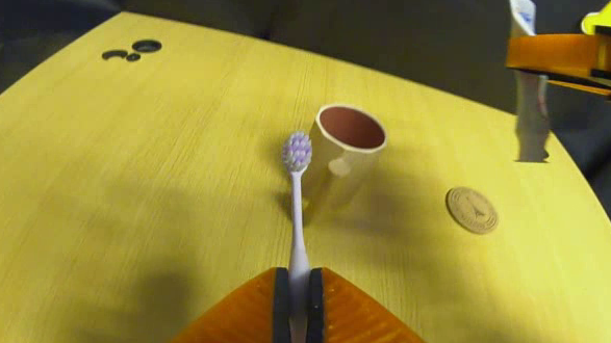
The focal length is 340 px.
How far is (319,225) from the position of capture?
34.5 cm

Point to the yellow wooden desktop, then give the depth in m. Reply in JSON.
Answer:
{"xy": [106, 193], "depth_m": 0.287}

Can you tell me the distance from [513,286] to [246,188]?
35.3 cm

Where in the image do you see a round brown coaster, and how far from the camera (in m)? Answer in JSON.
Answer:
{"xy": [472, 210], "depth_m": 0.421}

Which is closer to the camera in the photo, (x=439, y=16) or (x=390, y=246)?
(x=390, y=246)

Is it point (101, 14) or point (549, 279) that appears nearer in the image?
point (549, 279)

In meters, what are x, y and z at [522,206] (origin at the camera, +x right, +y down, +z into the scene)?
(0.348, 0.076, 0.458)

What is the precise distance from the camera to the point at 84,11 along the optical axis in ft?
1.57

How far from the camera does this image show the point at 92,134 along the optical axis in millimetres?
329

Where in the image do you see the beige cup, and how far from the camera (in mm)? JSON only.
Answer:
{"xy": [347, 154], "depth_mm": 302}

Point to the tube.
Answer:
(528,89)

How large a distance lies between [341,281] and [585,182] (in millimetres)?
791

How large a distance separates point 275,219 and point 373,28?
43.3cm

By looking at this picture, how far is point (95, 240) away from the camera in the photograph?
250mm

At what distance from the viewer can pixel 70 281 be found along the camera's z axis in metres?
0.21

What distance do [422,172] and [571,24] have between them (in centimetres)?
49.2

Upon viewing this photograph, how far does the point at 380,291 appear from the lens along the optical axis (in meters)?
0.30

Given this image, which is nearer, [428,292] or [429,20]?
[428,292]

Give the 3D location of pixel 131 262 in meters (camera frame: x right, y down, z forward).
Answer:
(-0.147, 0.093, 0.250)

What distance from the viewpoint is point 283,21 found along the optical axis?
0.55 meters

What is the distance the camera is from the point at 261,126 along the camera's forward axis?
434 mm

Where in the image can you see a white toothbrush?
(296, 204)
